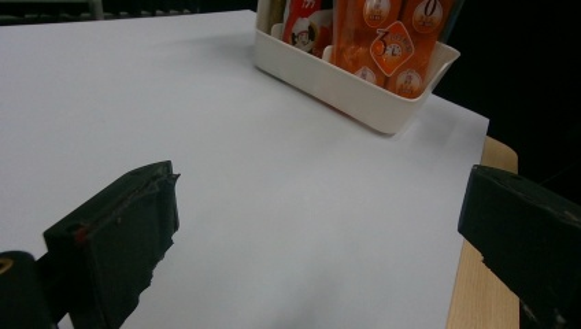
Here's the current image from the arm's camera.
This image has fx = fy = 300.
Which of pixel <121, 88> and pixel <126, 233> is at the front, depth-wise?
pixel <126, 233>
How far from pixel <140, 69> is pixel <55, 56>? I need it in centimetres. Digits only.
7.9
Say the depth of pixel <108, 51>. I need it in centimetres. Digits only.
33.9
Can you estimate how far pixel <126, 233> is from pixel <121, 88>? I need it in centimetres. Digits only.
27.2
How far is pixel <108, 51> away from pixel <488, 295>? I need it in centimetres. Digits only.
43.3
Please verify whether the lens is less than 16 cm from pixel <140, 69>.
No.
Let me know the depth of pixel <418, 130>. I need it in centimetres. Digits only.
38.0
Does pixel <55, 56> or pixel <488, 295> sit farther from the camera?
pixel <55, 56>
